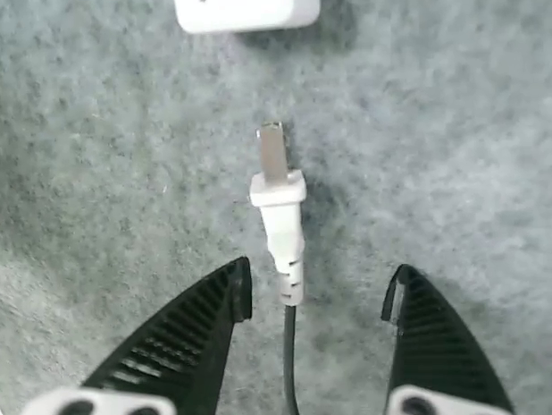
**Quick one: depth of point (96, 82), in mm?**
About 139 mm.

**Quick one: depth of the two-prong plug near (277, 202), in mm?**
About 114 mm.

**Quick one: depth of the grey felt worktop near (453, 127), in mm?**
About 96 mm.

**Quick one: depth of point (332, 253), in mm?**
About 126 mm.

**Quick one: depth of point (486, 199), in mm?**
About 100 mm.

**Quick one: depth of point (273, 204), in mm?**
About 114 mm.

